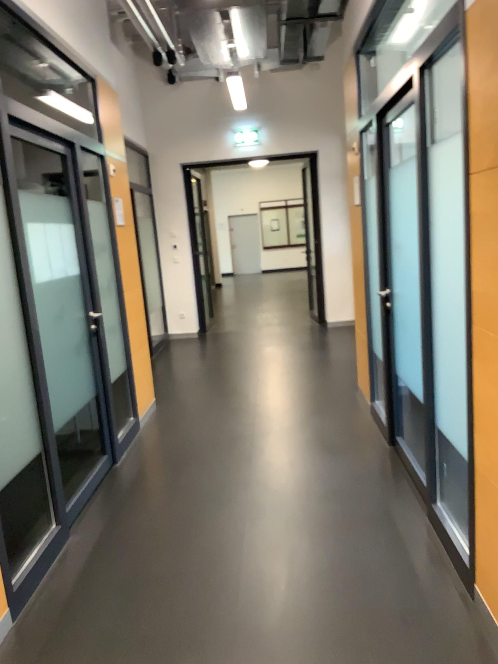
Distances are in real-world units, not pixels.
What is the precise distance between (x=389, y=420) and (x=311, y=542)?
1401 millimetres

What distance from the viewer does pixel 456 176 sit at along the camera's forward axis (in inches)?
76.9

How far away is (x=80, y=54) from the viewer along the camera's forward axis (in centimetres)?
373

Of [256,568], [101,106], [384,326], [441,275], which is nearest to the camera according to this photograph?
[441,275]

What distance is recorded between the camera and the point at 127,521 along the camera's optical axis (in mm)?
2938

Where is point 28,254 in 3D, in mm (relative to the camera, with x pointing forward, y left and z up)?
(2648, 1049, 359)

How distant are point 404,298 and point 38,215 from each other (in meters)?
2.06

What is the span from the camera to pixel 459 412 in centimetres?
208

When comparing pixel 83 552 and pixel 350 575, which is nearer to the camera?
pixel 350 575

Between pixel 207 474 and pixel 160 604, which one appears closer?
pixel 160 604

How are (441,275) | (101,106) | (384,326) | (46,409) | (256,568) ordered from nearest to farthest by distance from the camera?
(441,275), (256,568), (46,409), (384,326), (101,106)

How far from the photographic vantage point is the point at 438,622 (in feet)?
6.66

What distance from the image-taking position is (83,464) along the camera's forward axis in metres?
3.36

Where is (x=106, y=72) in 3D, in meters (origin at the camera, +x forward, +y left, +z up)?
(4.22, 1.08, 1.94)

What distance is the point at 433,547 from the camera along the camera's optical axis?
2482mm

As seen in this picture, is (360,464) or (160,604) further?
(360,464)

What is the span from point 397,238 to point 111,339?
82.2 inches

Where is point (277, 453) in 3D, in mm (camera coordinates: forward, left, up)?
(3645, -179, -808)

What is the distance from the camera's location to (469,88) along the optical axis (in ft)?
5.56

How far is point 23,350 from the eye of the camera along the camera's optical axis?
2.52m

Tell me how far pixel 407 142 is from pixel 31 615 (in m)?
2.73

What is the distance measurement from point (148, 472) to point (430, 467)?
1.74 meters

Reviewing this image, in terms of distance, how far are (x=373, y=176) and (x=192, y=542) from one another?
2.31 m
